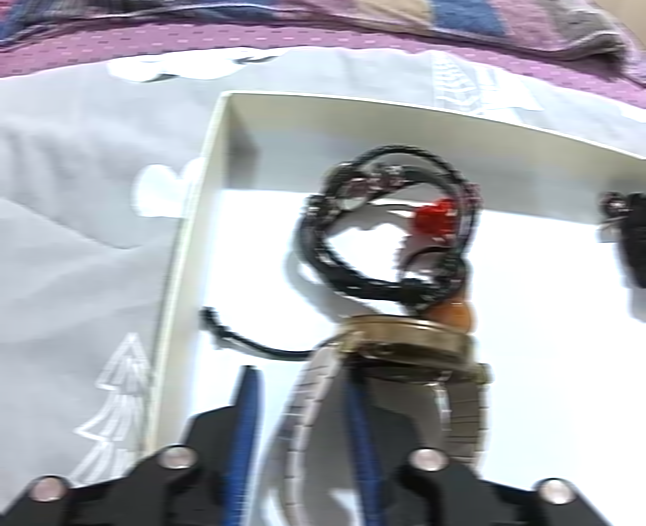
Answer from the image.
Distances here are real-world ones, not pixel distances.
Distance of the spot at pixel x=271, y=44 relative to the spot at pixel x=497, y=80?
61.3 centimetres
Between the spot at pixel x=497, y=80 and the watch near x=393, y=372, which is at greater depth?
the spot at pixel x=497, y=80
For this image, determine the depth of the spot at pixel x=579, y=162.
18.2 centimetres
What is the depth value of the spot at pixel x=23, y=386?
12.6 centimetres
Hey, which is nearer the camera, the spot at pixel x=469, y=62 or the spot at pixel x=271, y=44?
the spot at pixel x=469, y=62
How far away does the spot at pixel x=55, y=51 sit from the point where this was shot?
71.1 centimetres
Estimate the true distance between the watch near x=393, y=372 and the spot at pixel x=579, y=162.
14.6 centimetres
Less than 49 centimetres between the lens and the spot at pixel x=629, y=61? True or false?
false
